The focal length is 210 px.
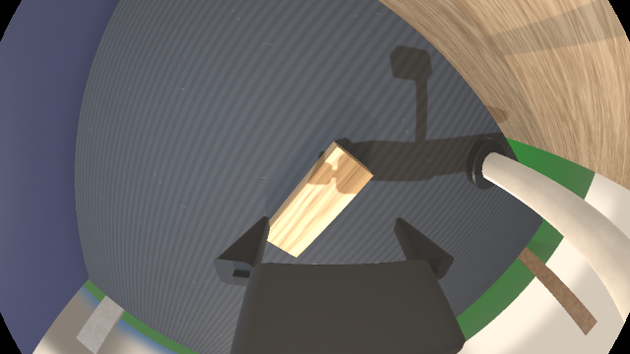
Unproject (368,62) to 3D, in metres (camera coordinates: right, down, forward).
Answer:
(0.068, -0.146, 0.238)

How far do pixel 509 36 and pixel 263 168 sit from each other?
57.1 cm

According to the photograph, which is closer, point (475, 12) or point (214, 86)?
point (214, 86)

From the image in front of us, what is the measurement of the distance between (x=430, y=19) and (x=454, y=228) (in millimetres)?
537

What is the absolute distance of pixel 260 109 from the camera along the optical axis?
25.6 centimetres

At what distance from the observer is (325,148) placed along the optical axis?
276mm

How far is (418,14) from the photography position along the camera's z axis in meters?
0.424

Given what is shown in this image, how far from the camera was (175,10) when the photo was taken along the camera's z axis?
19.5 cm

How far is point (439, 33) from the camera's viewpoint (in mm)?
444

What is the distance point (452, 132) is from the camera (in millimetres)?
270

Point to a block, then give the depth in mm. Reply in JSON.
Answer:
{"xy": [317, 200], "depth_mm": 262}

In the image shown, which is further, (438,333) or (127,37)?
(127,37)

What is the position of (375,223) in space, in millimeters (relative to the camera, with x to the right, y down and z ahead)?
(94, 73, 318)

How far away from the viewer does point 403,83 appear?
24.7 centimetres

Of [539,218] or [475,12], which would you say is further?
[539,218]

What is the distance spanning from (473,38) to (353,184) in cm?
51.5

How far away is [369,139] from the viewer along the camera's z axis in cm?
27.3

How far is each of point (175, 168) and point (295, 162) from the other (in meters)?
0.188
